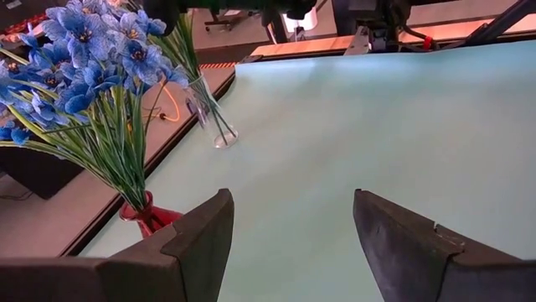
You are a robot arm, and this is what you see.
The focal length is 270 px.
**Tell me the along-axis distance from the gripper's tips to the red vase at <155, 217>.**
Approx. 19.4 centimeters.

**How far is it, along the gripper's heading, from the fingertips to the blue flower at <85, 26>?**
Approx. 10.2 centimeters.

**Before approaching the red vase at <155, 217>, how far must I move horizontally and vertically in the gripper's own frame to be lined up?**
Aligning the claw with the red vase at <155, 217> in the end effector's frame takes 15.5 centimeters to the left and 13.6 centimeters down.

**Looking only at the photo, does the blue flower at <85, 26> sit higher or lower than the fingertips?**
In the photo, the blue flower at <85, 26> appears higher than the fingertips.

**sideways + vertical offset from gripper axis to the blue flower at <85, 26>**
You'd move 13.6 centimeters to the left and 7.4 centimeters up.

